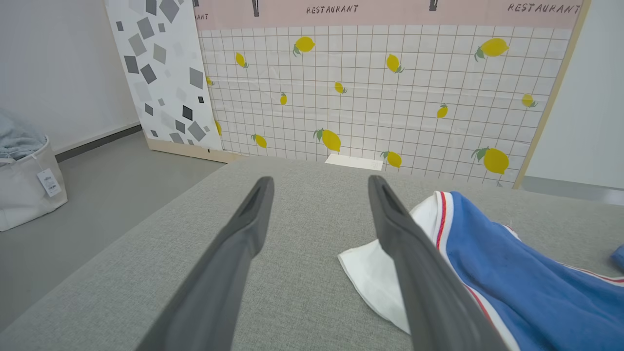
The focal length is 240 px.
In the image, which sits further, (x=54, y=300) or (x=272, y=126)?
(x=272, y=126)

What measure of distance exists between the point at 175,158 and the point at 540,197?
1.500 m

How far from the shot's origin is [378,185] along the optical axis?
96mm

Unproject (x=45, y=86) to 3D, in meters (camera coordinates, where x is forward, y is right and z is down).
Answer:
(1.179, -1.404, -0.424)

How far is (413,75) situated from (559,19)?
0.392 m

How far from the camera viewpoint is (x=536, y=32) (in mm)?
617

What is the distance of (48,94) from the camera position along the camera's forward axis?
1.199 meters

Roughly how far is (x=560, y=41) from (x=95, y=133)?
222.1 cm

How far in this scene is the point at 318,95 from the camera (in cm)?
91.3

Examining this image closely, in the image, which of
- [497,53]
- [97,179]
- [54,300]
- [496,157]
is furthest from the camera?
[97,179]

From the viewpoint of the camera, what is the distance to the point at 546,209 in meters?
0.321

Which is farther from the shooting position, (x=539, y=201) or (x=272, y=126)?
(x=272, y=126)

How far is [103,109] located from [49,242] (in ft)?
3.297

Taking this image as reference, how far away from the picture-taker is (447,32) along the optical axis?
0.691 m

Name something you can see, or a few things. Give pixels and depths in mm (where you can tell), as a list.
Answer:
- white fabric bin (24, 181)
- lemon-patterned grid panel (380, 97): 838 mm

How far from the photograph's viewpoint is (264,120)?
105.0cm

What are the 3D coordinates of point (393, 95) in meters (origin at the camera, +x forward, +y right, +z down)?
(0.822, 0.292, -0.246)

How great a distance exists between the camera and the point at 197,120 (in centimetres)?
118.8
